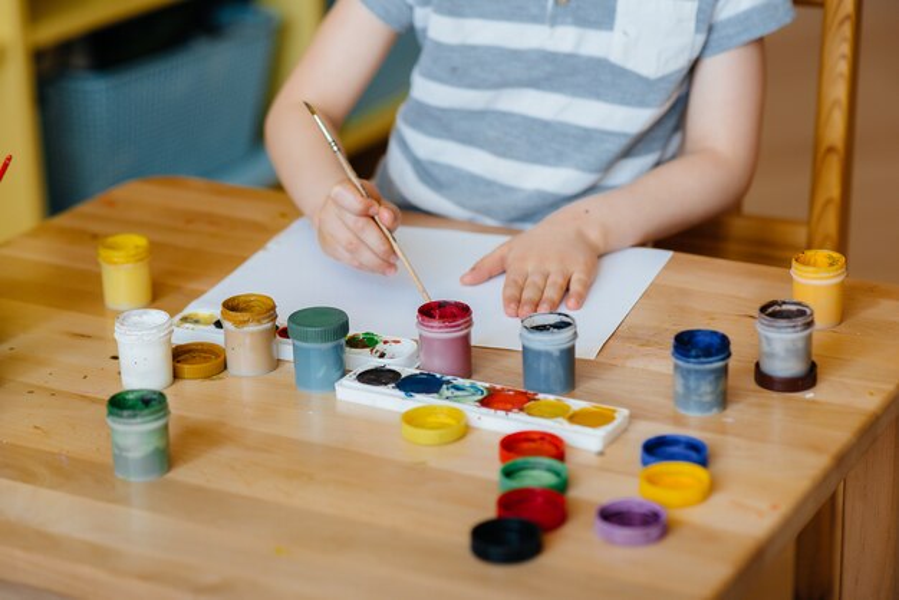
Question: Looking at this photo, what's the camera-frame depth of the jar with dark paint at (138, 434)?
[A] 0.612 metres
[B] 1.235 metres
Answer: B

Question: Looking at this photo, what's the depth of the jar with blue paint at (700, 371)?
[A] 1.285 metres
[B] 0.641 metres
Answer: A

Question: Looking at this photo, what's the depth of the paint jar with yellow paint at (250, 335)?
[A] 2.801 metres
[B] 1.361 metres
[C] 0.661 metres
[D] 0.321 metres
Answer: B

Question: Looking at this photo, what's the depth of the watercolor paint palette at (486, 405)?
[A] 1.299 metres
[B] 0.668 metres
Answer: A

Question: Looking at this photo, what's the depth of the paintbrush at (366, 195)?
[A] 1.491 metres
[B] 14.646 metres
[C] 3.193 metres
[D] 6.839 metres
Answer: A

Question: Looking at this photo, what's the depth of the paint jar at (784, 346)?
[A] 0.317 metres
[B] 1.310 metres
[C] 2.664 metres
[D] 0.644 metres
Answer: B

